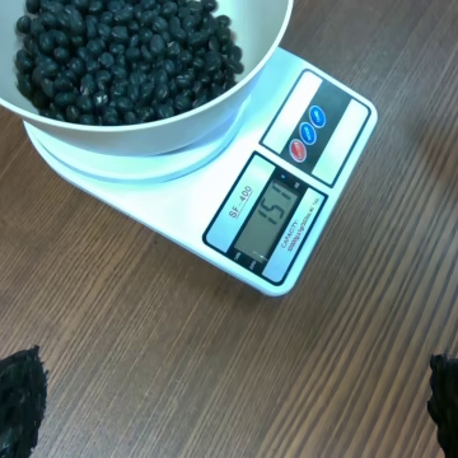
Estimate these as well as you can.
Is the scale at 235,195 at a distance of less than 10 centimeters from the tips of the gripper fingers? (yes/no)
No.
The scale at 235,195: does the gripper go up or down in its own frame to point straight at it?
Down.
